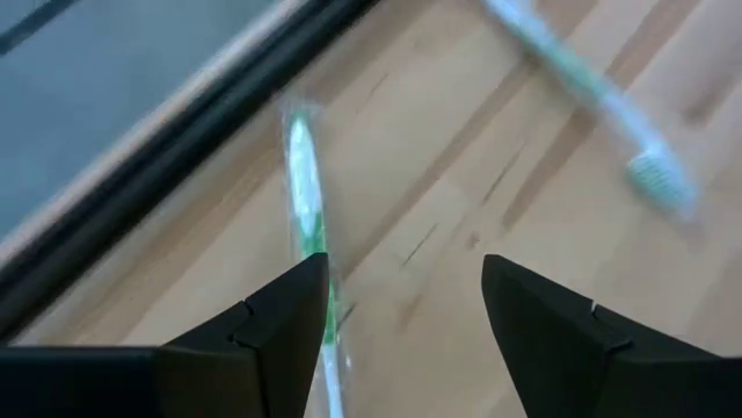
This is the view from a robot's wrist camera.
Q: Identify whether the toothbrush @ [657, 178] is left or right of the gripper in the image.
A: right
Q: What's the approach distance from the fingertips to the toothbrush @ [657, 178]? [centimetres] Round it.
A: about 8 cm
